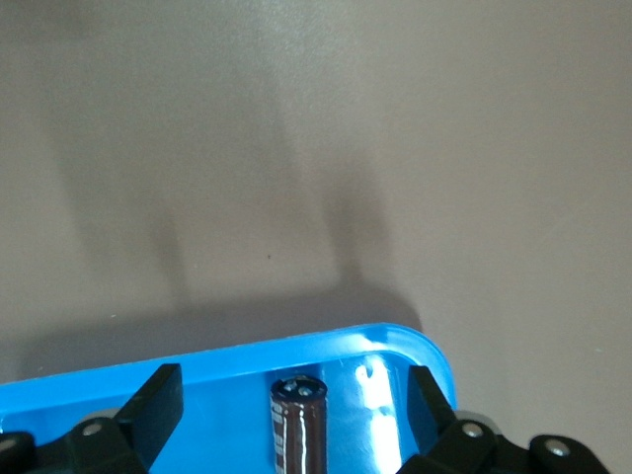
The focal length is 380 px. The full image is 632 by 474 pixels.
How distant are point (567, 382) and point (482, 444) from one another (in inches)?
6.38

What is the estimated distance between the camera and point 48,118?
0.194 m

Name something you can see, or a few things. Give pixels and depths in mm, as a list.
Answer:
- blue tray (197, 361): 177 mm
- dark capacitor (298, 425): 185 mm

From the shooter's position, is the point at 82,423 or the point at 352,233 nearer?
the point at 82,423

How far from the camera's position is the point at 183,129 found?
197 mm

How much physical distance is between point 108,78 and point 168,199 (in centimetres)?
6.8

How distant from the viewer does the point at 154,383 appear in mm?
132

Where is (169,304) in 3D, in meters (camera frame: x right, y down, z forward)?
(-0.081, 0.034, 0.207)

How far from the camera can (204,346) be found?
21.0 centimetres

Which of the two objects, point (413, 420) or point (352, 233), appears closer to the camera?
point (413, 420)

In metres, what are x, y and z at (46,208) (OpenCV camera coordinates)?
(-0.143, -0.017, 0.199)

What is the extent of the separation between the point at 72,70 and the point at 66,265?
3.94 inches

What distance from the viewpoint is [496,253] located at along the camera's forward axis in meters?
0.211

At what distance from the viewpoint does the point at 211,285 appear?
0.206 m

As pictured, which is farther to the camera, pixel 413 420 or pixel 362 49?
pixel 362 49

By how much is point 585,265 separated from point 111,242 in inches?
10.27

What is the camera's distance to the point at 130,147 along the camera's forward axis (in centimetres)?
19.7

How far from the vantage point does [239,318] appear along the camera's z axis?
209 millimetres
